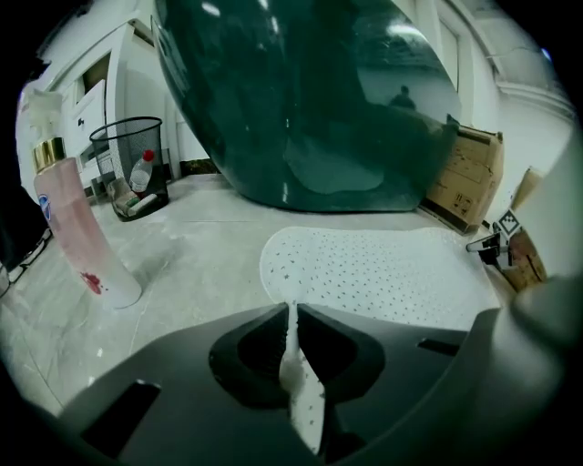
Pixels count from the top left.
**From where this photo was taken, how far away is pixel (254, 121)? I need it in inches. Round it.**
8in

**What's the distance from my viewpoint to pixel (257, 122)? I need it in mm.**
204mm

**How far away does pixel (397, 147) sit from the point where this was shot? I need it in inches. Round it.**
10in

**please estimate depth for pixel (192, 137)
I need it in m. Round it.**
0.58m

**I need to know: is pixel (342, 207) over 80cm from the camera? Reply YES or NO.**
NO

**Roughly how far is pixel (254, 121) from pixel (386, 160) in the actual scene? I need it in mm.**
321mm

